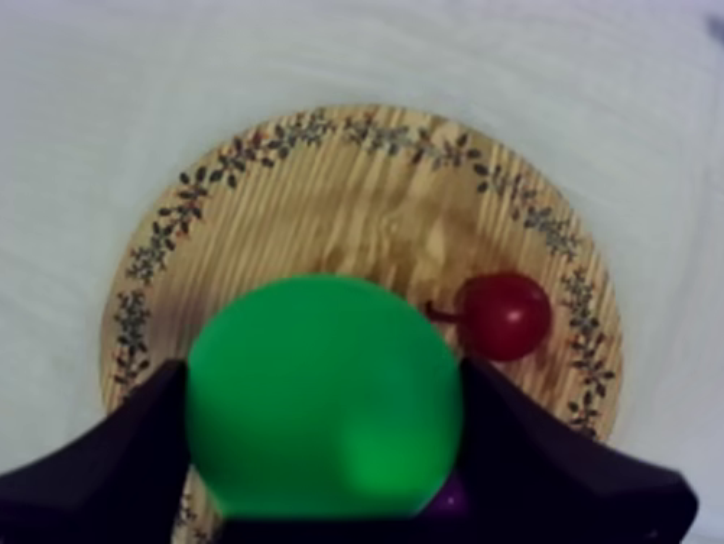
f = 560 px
**Question:** Camera distance of the spot at pixel <253, 229>?
**Answer:** 33.3 cm.

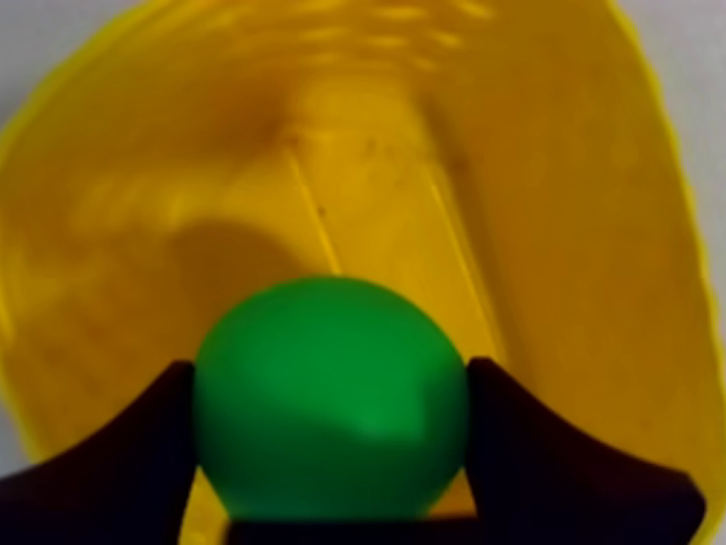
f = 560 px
**Question:** Camera distance of the spot at pixel <644, 218>?
**Answer:** 13.5 cm.

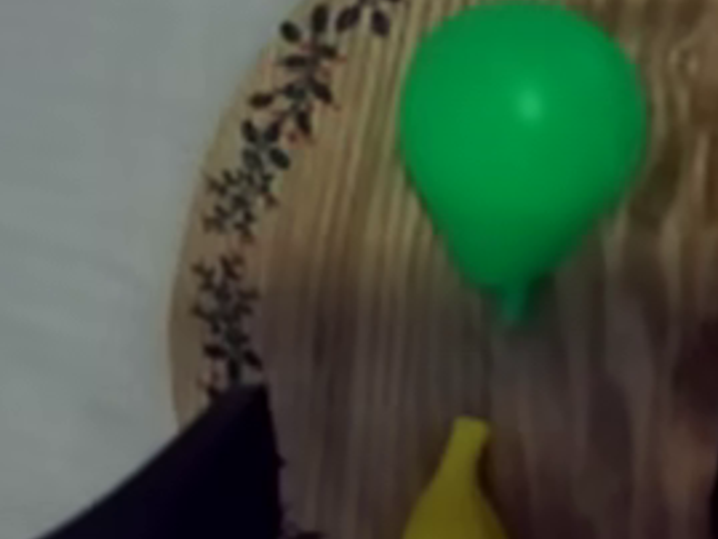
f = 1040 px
**Question:** Camera distance of the pear at <521, 142>?
**Answer:** 26.9 cm.

